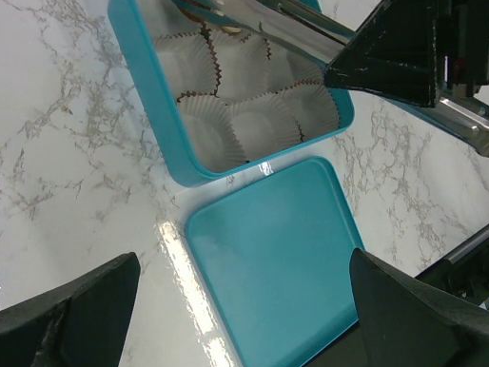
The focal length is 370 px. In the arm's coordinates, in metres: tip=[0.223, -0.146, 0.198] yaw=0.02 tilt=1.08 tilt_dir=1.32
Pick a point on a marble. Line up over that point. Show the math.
Marble: at (55, 184)
Going straight down, the gripper lands at: (142, 261)
Error right in the picture ≈ -0.071 m
Error up in the picture ≈ 0.059 m
Picture right, in the arm's axes = (cos(yaw), sin(yaw)) = (cos(0.02), sin(0.02)) = (1.000, 0.020)
Picture up, in the arm's axes = (-sin(yaw), cos(yaw)) = (-0.020, 1.000)
Move = error right × picture right + error up × picture up = -0.071 × (1.000, 0.020) + 0.059 × (-0.020, 1.000) = (-0.072, 0.058) m
New position = tip + move = (0.223, -0.146) + (-0.072, 0.058) = (0.151, -0.088) m
Distance to move = √((-0.072)² + 0.058²) = 0.092 m
Lined up already (within 0.02 m)? 0.092 ≥ 0.02, so no
